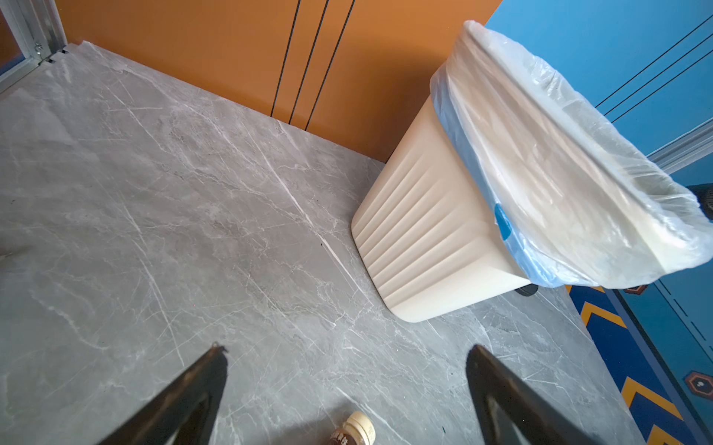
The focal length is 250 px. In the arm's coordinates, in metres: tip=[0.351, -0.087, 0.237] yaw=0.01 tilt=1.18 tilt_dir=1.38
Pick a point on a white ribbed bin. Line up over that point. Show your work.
White ribbed bin: at (424, 247)
Where the gripper would land: (245, 406)
Error right in the picture ≈ 0.147 m
Error up in the picture ≈ 0.139 m
Picture right, in the arm's axes = (cos(yaw), sin(yaw)) = (cos(0.01), sin(0.01)) = (1.000, 0.010)
Picture up, in the arm's axes = (-sin(yaw), cos(yaw)) = (-0.010, 1.000)
Move = error right × picture right + error up × picture up = 0.147 × (1.000, 0.010) + 0.139 × (-0.010, 1.000) = (0.146, 0.140) m
Goal = tip + move = (0.351, -0.087) + (0.146, 0.140) = (0.497, 0.053) m
Length of the move = √(0.146² + 0.140²) = 0.202 m
Lined up before the move (within 0.02 m)? 0.202 ≥ 0.02, so no
